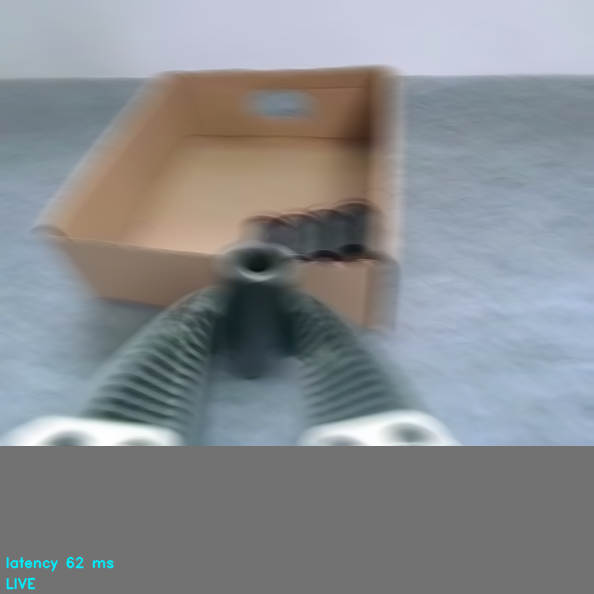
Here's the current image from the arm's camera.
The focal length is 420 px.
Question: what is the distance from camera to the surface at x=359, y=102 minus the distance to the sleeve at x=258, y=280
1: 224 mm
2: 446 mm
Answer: 1

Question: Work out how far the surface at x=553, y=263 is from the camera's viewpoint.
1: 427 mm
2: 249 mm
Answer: 2

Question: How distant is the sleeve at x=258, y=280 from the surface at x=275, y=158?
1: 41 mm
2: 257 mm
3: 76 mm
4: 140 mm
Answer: 2

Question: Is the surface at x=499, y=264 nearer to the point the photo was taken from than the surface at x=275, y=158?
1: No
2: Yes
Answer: 2

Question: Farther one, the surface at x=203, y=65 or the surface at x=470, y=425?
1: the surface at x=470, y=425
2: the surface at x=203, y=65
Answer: 2

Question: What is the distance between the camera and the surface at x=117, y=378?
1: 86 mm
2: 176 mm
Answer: 1

